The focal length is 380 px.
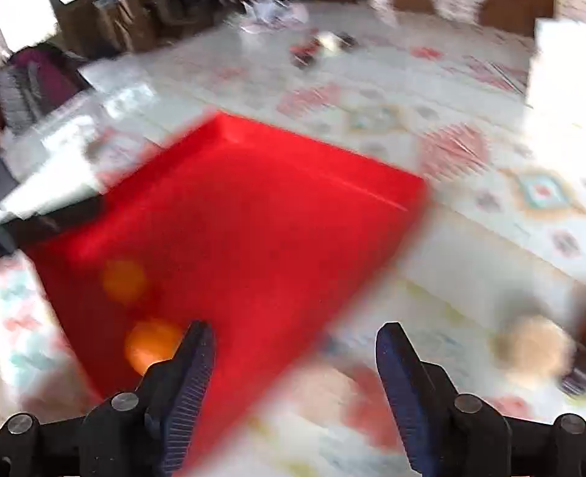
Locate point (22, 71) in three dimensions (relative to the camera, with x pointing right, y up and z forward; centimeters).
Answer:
(-86.1, 52.8, 87.3)

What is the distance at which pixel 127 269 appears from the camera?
0.237 metres

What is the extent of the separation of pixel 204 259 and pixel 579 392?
260mm

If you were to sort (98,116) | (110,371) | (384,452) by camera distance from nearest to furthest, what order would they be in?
(384,452) < (110,371) < (98,116)

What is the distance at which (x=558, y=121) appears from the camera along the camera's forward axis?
0.319 m

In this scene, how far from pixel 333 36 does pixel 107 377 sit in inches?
21.86

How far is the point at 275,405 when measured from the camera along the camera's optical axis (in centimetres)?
18.8

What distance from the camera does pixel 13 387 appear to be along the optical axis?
213 mm

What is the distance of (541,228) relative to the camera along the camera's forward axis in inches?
9.13

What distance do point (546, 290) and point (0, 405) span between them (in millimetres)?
401

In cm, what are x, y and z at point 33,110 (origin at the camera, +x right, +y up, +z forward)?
(-81.5, 39.6, 91.7)

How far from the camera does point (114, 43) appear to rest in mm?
3920

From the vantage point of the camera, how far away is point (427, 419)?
2.83 inches

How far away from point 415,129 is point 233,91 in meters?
0.262

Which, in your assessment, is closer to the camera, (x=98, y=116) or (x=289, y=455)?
(x=289, y=455)

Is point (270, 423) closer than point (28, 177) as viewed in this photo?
Yes

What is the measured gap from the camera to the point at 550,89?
0.303m

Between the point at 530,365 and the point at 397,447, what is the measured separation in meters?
0.078

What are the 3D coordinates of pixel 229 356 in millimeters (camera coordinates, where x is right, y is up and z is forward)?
(-37, -69, 210)

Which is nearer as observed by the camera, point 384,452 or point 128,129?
point 384,452

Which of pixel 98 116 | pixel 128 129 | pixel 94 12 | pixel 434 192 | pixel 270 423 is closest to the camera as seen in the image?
pixel 270 423

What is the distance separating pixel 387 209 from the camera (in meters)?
0.268

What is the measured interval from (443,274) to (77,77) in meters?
1.428
